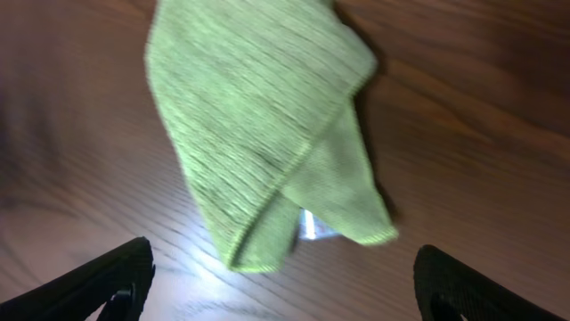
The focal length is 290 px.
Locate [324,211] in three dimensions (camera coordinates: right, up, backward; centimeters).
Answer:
(2.9, -3.6, -20.1)

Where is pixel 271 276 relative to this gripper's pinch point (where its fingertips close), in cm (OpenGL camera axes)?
(-0.9, -5.6, -12.9)

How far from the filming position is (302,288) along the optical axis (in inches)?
8.65

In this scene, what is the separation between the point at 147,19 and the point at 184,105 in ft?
0.31

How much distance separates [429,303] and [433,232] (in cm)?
13.5

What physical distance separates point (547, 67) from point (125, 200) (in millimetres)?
332

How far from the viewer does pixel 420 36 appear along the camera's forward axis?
20.7 centimetres

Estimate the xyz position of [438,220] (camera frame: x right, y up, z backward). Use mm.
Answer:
(111, -44, -204)

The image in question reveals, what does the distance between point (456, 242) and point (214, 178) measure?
6.93 inches

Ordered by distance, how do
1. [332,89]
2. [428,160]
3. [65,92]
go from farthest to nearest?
[65,92] > [428,160] > [332,89]

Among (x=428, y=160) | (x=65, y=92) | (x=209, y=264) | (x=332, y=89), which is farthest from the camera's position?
(x=65, y=92)

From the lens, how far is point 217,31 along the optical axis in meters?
0.21

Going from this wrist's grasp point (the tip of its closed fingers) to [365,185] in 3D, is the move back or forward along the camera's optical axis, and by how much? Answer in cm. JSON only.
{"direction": "forward", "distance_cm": 10.1}

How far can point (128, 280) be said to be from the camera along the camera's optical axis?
0.263 feet

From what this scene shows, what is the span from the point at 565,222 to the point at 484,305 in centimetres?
19.2

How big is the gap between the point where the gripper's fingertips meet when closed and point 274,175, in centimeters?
10.2

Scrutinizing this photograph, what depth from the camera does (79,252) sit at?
253mm

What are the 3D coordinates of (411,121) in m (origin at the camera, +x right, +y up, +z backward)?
(0.093, 0.027, -0.208)

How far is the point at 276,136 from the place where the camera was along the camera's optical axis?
7.63 inches

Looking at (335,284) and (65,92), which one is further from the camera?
(65,92)

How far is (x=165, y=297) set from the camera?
0.784 ft

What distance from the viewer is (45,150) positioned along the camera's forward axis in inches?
10.22

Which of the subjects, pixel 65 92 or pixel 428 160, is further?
pixel 65 92

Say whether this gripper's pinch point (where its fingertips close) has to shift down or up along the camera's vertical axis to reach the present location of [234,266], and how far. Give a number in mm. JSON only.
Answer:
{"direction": "down", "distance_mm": 41}

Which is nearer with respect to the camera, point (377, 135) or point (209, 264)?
point (377, 135)

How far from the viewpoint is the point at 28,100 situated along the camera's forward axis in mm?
263

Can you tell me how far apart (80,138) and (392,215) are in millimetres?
269
